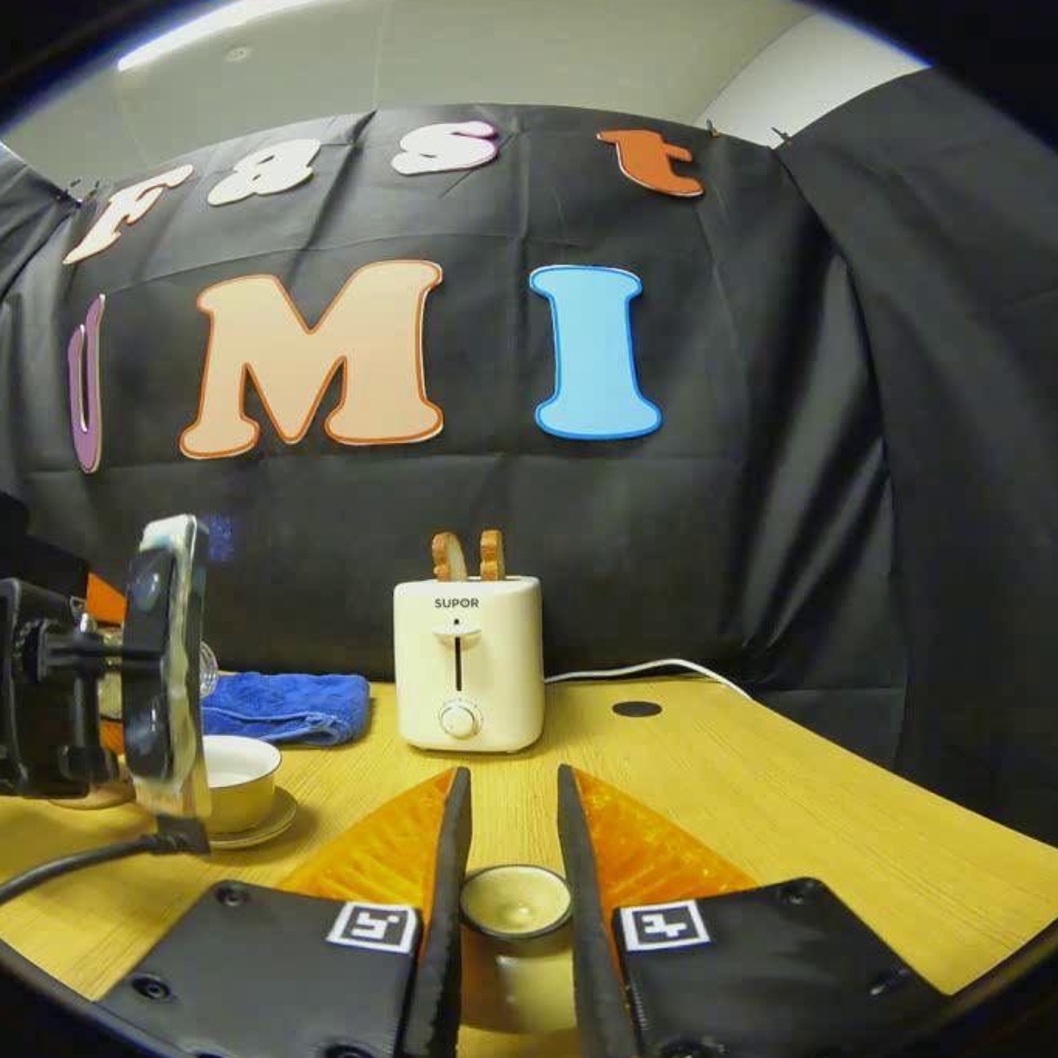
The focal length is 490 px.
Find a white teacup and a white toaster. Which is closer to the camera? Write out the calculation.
White teacup: at (240, 761), depth ≈ 24.4 cm
White toaster: at (467, 621), depth ≈ 38.9 cm
Depths: 24.4 < 38.9
Closer to the camera: white teacup
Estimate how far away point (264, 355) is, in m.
0.552
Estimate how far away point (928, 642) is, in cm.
48.6
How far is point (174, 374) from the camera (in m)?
0.550
